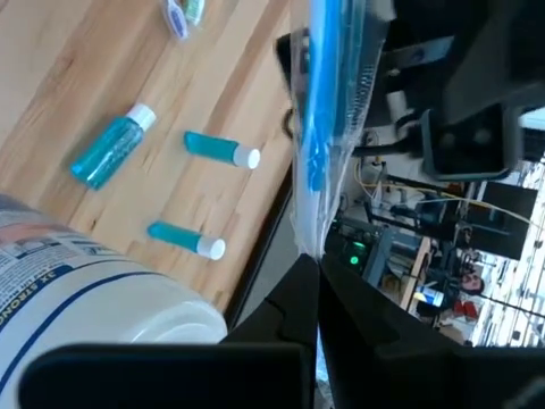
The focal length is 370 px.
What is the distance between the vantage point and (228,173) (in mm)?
515

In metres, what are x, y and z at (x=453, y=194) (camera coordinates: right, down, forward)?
(1.788, -0.094, 3.584)

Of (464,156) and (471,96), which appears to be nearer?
(471,96)

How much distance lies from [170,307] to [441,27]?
17.8 centimetres

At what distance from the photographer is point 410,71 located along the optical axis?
18.5cm

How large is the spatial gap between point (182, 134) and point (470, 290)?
408.8 cm

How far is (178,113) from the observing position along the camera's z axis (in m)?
0.409

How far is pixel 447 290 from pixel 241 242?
3314mm

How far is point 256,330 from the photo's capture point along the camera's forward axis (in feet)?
0.204

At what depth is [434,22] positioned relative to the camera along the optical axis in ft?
0.563

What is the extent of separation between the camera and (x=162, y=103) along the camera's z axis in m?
0.388

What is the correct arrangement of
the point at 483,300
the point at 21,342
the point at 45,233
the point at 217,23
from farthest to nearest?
the point at 483,300 > the point at 217,23 > the point at 45,233 > the point at 21,342

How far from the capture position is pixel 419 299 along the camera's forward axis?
10.442 feet

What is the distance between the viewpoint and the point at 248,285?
2.034ft

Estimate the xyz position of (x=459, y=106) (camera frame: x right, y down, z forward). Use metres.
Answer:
(0.061, -0.032, 0.119)

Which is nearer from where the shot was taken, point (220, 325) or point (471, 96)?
point (471, 96)

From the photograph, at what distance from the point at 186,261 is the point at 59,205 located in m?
0.195
